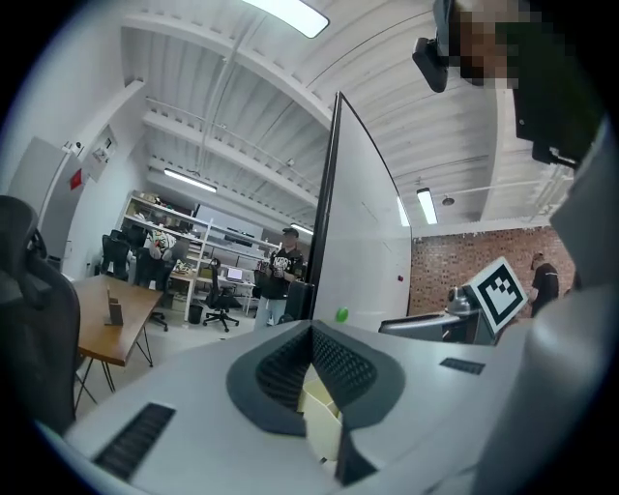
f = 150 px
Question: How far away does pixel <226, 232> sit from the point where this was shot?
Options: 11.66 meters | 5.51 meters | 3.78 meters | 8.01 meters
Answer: 3.78 meters

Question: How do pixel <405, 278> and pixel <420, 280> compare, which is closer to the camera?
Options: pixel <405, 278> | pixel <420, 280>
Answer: pixel <405, 278>

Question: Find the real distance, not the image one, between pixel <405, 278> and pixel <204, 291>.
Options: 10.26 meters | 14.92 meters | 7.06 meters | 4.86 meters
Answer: 4.86 meters

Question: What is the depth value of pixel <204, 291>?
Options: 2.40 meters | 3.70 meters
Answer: 3.70 meters

